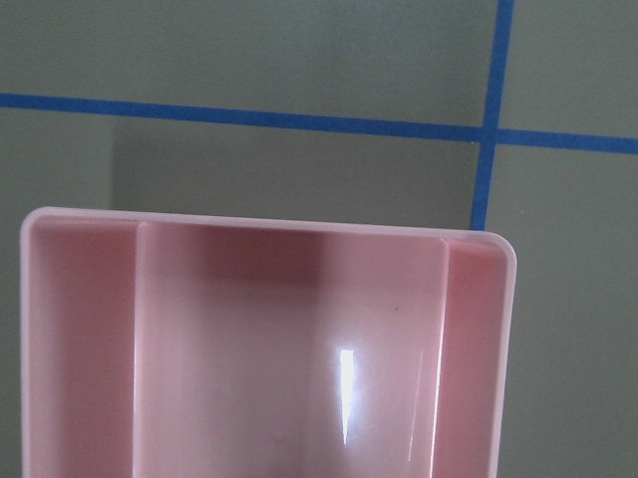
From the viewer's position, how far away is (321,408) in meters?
0.33

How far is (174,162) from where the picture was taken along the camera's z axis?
1.073 ft

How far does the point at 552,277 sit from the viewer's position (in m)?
0.31

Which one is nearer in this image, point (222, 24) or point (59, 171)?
point (222, 24)

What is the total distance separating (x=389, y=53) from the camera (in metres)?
0.31

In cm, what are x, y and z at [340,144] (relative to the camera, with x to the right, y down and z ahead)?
(1.4, -6.4, 31.6)

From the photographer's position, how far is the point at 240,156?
0.32 m

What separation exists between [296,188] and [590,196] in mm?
196

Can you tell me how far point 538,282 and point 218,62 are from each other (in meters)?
0.27

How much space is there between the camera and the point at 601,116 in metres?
0.30

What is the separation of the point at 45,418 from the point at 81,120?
200mm

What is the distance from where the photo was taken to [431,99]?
307 mm

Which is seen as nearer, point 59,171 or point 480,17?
point 480,17

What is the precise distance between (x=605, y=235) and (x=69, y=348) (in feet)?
1.13

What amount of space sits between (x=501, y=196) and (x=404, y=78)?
103mm

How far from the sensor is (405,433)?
1.077ft

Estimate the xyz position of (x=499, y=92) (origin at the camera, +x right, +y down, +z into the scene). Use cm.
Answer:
(11.8, -9.6, 30.3)

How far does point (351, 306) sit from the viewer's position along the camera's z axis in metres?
0.32

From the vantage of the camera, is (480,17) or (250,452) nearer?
(480,17)

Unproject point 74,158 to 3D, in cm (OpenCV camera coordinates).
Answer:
(-17.8, -5.7, 33.3)

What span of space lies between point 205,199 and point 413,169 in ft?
0.48
